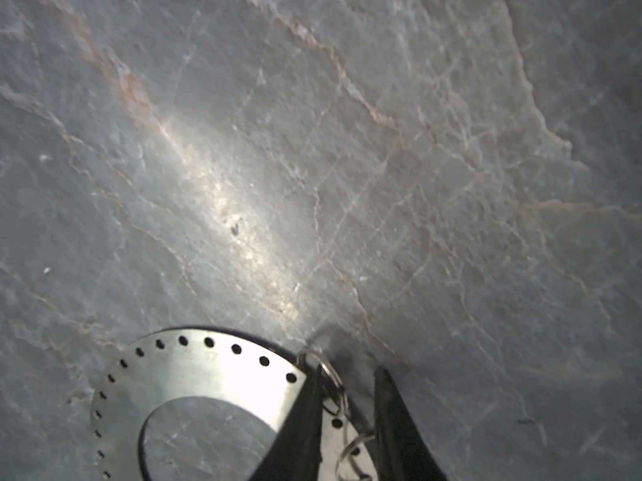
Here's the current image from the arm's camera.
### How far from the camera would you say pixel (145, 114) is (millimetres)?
That's 95 mm.

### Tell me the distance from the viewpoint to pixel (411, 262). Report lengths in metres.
0.08 m.

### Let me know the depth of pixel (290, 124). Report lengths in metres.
Maybe 0.08 m.

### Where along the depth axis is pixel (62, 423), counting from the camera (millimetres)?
Its depth is about 146 mm.

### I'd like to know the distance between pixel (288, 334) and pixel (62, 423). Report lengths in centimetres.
Roughly 13 cm.

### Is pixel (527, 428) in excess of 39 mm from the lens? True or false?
true

